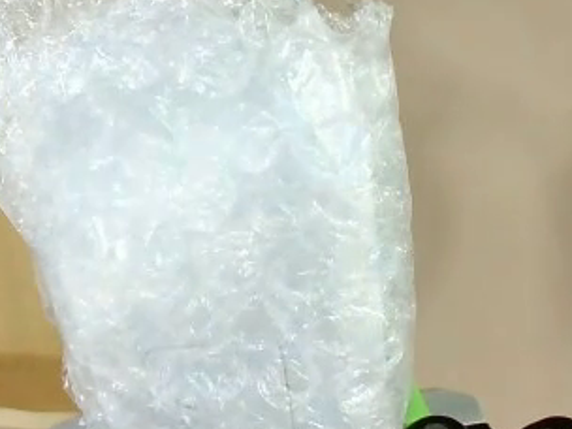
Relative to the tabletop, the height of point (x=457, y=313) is 0.00 metres.
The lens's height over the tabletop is 0.46 metres.
